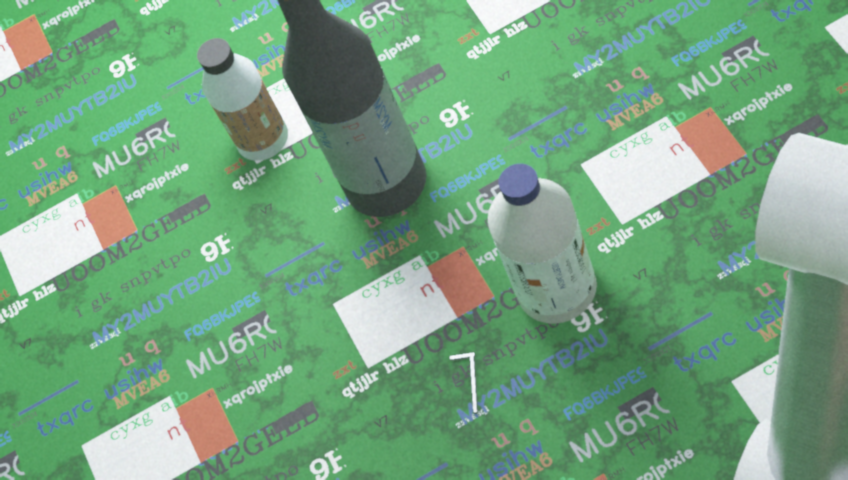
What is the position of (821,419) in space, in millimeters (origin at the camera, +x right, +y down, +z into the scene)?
(245, 111, 1056)

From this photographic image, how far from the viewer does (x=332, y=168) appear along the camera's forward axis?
1.471 meters

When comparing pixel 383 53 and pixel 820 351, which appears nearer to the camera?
pixel 820 351

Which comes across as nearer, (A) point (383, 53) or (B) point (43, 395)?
(B) point (43, 395)

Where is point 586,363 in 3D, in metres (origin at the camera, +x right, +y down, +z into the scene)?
(0.132, 0.101, 1.396)

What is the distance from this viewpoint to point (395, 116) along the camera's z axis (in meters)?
1.431

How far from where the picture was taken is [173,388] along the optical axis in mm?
1477

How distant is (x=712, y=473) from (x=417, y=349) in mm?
271

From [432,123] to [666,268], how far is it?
26.7 cm

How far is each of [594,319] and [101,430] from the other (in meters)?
0.434

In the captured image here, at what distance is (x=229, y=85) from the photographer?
1.489 metres

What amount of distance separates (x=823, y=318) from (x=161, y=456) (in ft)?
2.126

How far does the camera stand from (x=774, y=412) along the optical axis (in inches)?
42.91

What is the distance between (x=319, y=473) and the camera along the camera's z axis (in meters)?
1.403

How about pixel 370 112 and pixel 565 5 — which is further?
pixel 565 5

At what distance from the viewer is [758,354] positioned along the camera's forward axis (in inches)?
53.70

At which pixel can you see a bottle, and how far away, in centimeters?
[241,101], 150.1 centimeters

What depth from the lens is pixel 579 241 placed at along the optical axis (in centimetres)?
135.5
